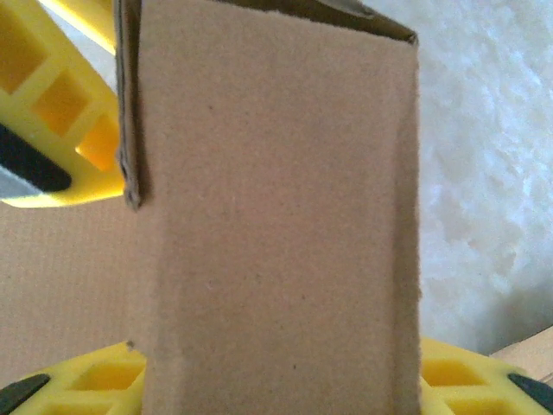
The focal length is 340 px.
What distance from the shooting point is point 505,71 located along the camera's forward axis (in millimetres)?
268

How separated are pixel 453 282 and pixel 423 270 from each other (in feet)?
0.079

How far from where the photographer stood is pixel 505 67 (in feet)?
0.881

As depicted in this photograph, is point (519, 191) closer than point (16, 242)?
No

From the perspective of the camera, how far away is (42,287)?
176 mm

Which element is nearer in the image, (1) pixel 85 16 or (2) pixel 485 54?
(1) pixel 85 16

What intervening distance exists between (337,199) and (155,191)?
0.090 ft

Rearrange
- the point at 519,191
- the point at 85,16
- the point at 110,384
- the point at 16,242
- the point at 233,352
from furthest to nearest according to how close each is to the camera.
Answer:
1. the point at 519,191
2. the point at 16,242
3. the point at 85,16
4. the point at 110,384
5. the point at 233,352

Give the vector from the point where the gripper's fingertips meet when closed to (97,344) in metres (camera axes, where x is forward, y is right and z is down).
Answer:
(0.085, -0.095, 0.035)

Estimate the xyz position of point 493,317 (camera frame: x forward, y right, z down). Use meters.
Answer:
(0.235, 0.151, 0.074)

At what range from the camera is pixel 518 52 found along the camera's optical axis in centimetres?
27.4

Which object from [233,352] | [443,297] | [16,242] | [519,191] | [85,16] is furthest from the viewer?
[519,191]

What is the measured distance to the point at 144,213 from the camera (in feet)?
0.164

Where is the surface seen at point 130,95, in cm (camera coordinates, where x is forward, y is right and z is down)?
(5.1, -2.2, -1.8)

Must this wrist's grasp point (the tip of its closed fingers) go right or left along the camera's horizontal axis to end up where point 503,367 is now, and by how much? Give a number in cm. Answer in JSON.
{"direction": "right", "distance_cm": 4.4}

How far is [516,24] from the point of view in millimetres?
277

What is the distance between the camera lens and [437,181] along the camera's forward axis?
0.786ft

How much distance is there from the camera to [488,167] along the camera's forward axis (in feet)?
0.825

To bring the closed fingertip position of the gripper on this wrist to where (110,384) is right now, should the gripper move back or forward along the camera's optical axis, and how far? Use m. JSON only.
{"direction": "back", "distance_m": 0.022}

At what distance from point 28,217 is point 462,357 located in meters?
0.204

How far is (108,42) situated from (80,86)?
1.89 inches

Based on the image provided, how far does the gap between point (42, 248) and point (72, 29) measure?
5.04 inches

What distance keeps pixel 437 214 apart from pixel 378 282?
206 mm

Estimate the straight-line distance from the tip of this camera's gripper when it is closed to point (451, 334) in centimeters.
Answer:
18.2

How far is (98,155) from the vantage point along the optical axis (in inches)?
3.18

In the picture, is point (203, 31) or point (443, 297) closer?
point (203, 31)

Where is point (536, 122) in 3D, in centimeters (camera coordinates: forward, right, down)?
(26.8, 20.7, -7.1)
